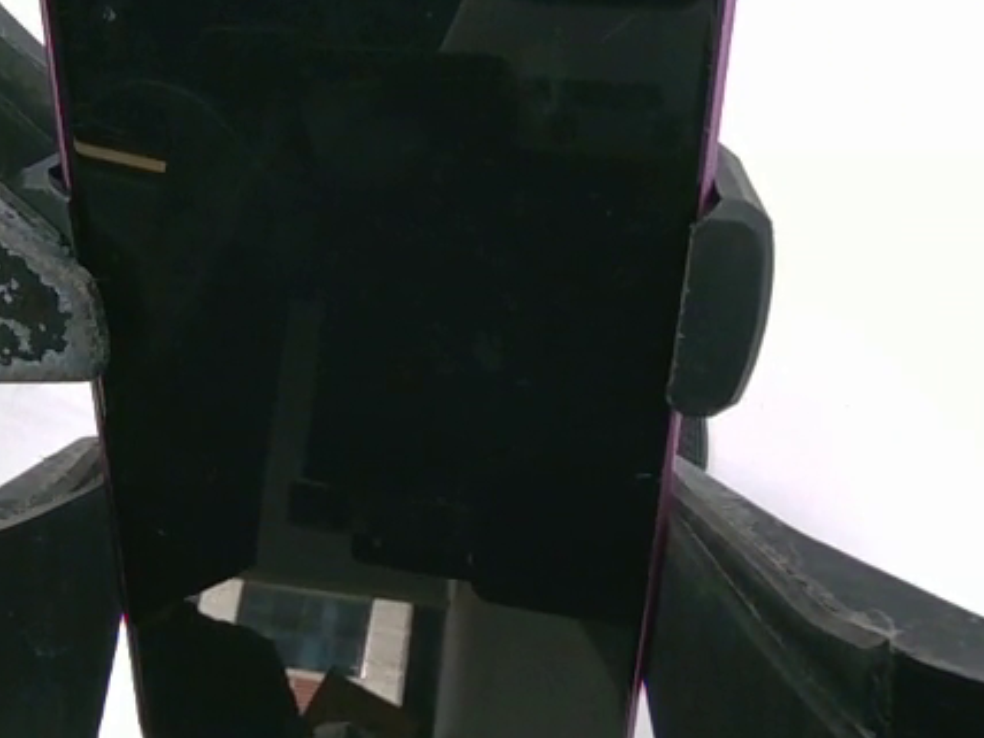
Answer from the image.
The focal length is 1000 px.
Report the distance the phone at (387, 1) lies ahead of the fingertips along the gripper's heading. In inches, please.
0.2 in.
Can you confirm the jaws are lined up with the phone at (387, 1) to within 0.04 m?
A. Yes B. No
B
